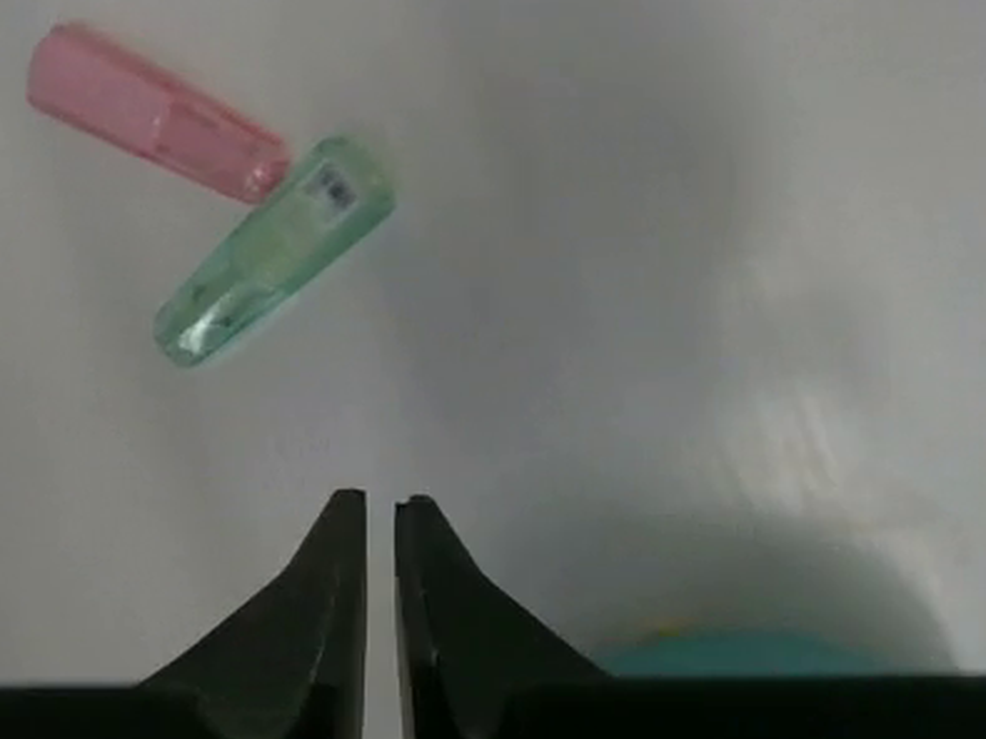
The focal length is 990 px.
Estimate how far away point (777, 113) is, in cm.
25.4
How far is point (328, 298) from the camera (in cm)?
29.2
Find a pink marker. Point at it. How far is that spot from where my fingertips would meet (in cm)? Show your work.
Where the fingertips would meet: at (379, 512), depth ≈ 14.9 cm
Pink marker: at (93, 83), depth ≈ 29.3 cm
Ahead = object depth - fingertip depth = 29.3 - 14.9 = 14.4 cm
Right of the fingertips ≈ -8.8 cm
Down from the fingertips ≈ -10.7 cm
Distance = sqrt(ahead^2 + right^2 + down^2) = sqrt(14.4^2 + (-8.8)^2 + (-10.7)^2) = 20.0 cm
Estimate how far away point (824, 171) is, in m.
0.25
